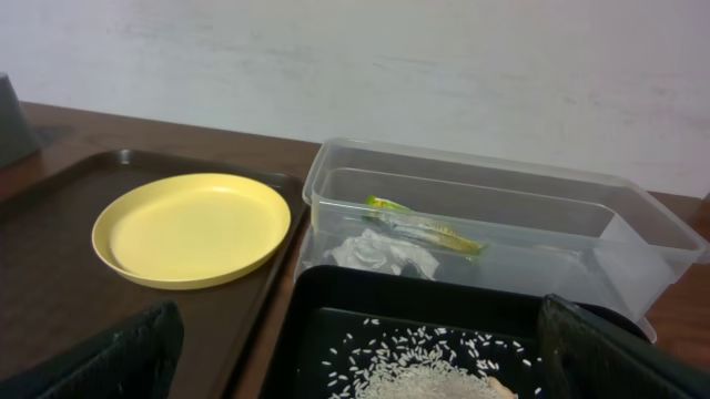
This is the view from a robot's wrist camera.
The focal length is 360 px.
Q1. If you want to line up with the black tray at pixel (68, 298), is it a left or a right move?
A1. left

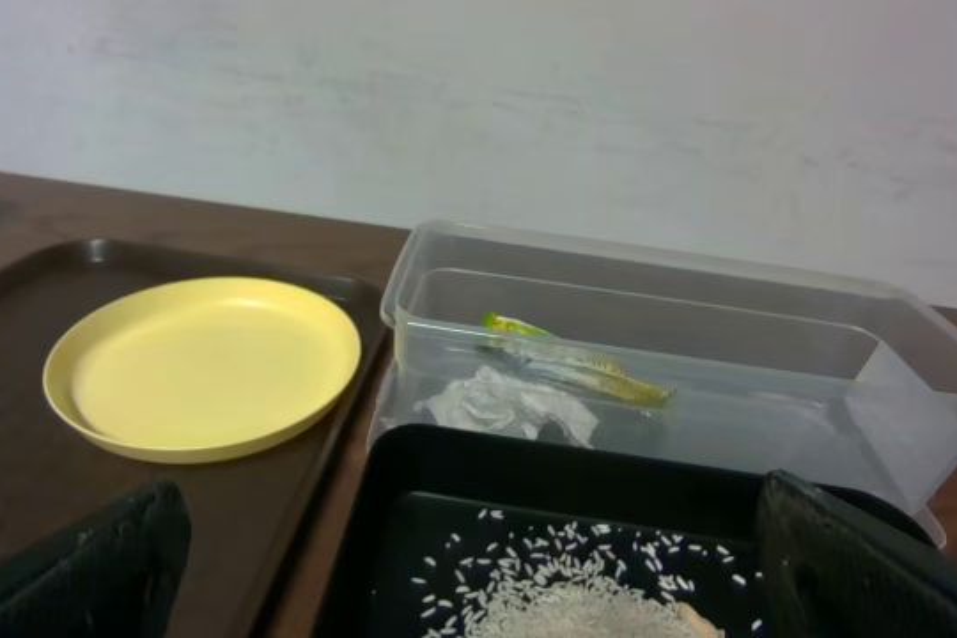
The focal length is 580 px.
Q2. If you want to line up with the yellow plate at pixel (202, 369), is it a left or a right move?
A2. left

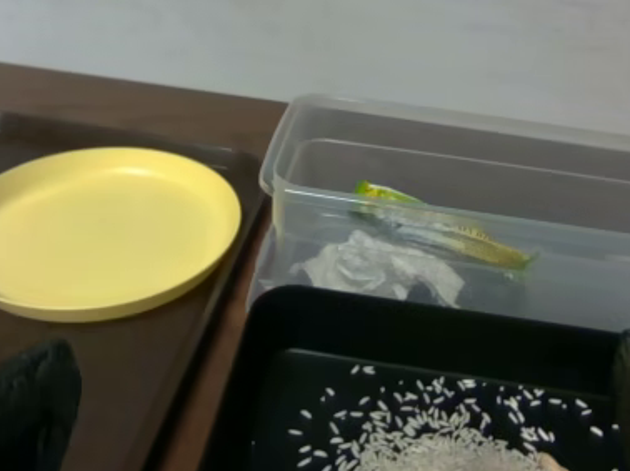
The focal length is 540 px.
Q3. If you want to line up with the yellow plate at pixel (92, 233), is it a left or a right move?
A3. left

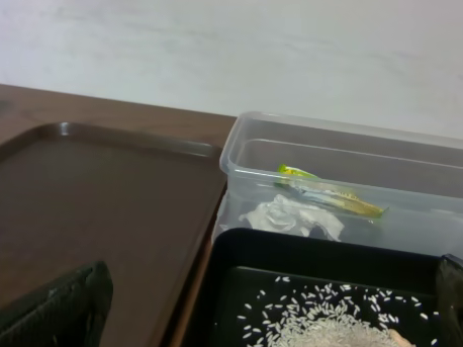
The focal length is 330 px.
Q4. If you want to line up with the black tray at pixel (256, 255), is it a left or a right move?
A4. left

